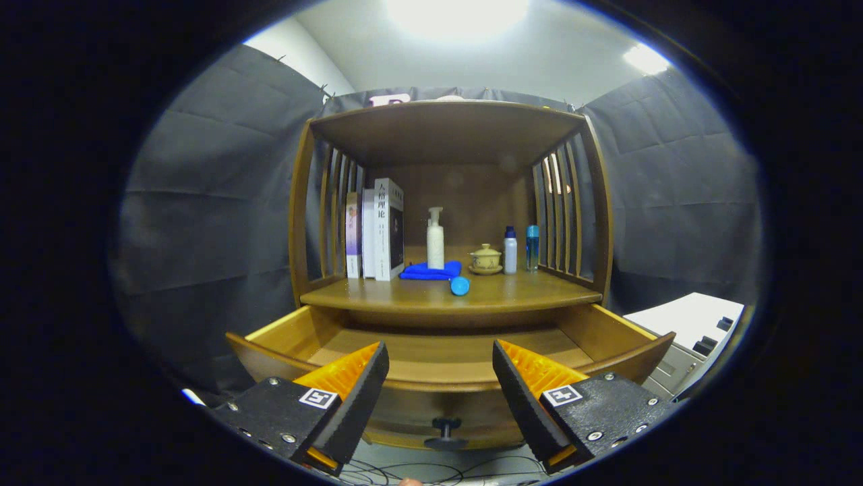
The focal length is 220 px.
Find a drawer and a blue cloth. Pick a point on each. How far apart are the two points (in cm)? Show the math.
Drawer: pixel (441, 383), depth ≈ 15.5 cm
Blue cloth: pixel (418, 272), depth ≈ 52.0 cm
Difference in the image plane ≈ 8.7 cm
Depth difference = 52.0 - 15.5 = 36.5 cm
Straight-line distance = sqrt(difference in the image plane^2 + depth difference^2) = sqrt(8.7^2 + 36.5^2) = 37.5 cm
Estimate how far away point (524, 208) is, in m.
0.636
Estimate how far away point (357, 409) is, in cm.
7.1
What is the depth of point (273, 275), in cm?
79.2
